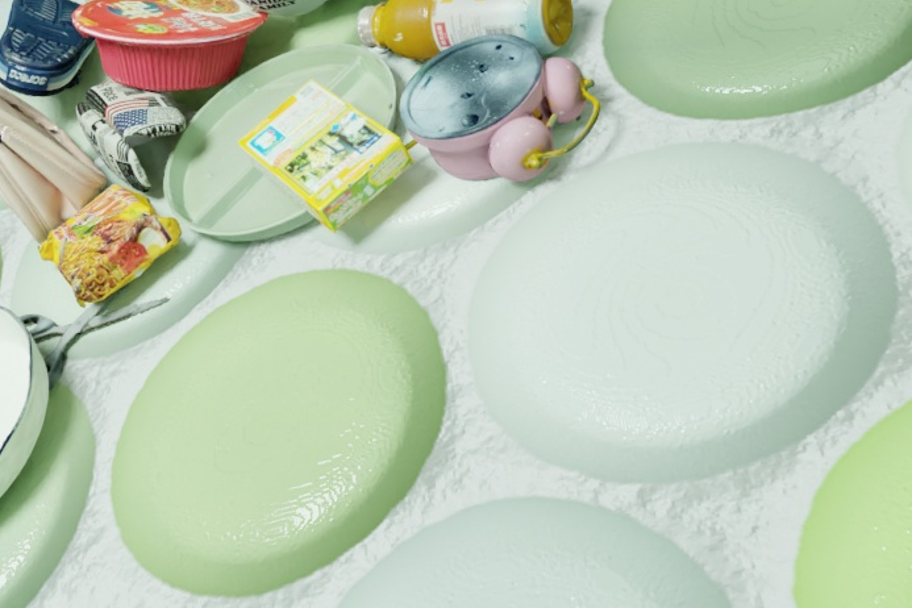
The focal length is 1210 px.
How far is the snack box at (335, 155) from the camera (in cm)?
98.3
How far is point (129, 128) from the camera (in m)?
1.121
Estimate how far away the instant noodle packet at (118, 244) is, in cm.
106.6
